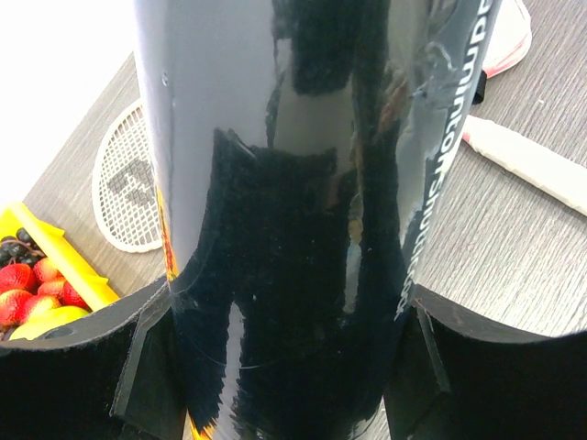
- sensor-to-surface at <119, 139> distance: 50 cm
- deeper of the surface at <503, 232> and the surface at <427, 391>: the surface at <503, 232>
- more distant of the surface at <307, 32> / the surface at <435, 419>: the surface at <435, 419>
